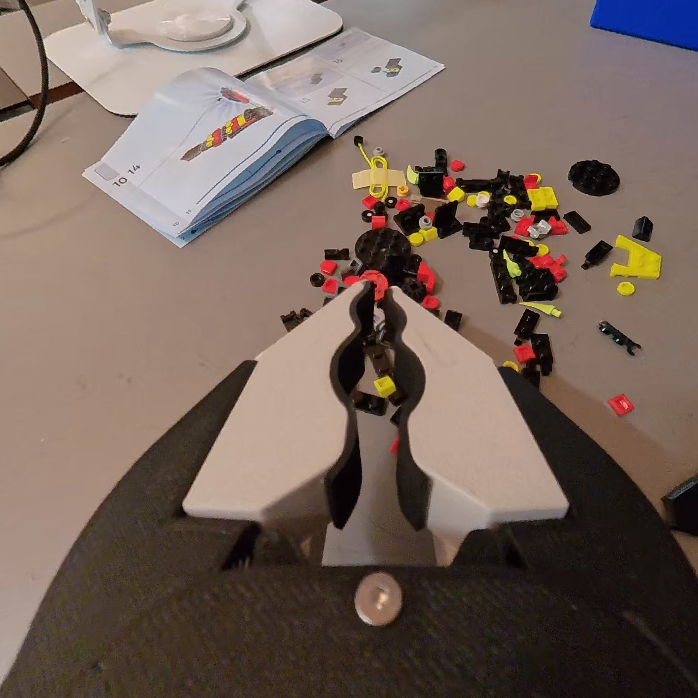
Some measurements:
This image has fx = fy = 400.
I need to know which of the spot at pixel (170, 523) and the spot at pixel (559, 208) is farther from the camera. The more distant is the spot at pixel (559, 208).
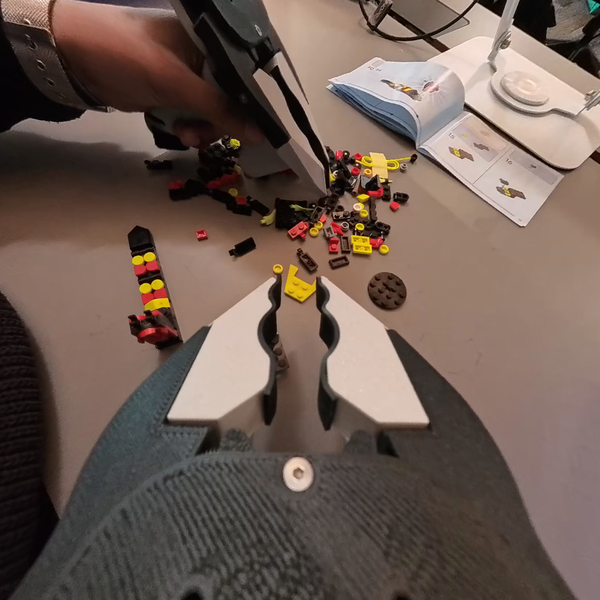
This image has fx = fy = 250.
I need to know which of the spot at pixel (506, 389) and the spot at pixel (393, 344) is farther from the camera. The more distant is the spot at pixel (506, 389).
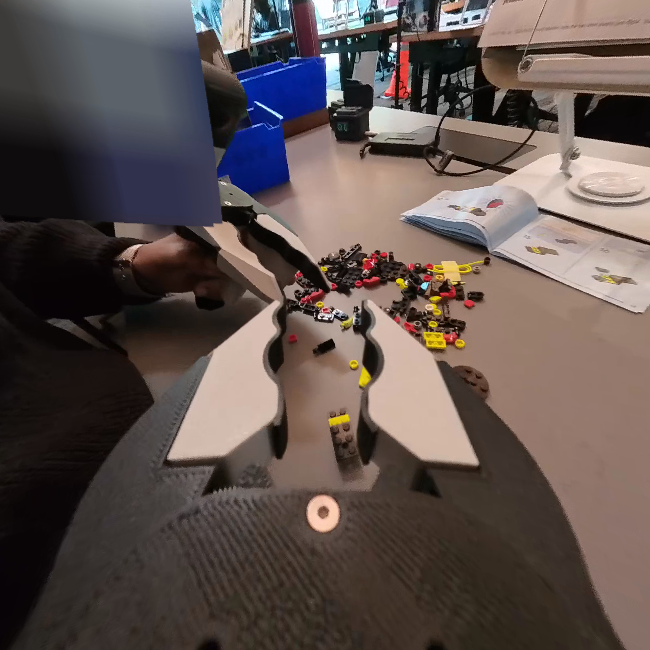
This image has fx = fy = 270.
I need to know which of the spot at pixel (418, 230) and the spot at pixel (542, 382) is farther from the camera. The more distant is the spot at pixel (418, 230).
